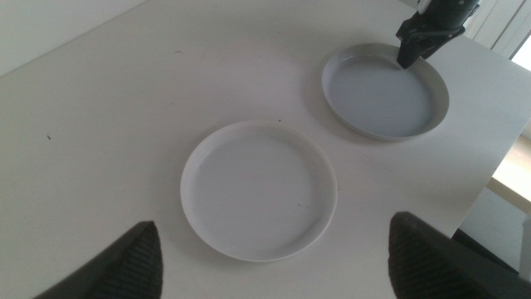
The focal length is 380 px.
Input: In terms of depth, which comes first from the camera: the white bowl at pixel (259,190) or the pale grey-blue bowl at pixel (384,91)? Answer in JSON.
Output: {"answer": "white bowl"}
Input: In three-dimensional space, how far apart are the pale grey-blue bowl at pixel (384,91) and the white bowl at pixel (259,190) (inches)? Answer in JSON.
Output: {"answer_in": 10.6}
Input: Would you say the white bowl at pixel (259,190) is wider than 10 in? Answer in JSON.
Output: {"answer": false}
